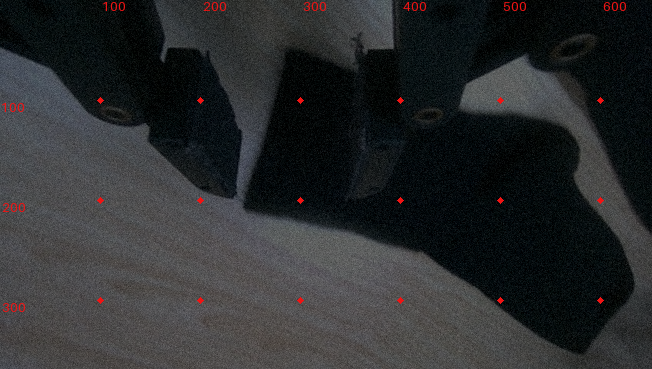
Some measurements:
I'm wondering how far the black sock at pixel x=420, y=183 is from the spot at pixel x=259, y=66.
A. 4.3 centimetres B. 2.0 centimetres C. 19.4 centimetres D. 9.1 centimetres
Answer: D.
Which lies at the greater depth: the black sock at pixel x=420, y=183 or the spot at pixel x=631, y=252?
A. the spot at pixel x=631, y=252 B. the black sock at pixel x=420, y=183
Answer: A.
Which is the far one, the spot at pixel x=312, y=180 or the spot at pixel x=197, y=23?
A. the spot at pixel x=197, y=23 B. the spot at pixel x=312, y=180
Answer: B.
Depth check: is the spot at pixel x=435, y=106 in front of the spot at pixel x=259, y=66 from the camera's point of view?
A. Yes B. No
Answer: A.
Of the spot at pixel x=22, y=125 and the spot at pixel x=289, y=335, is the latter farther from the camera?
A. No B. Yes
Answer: B.
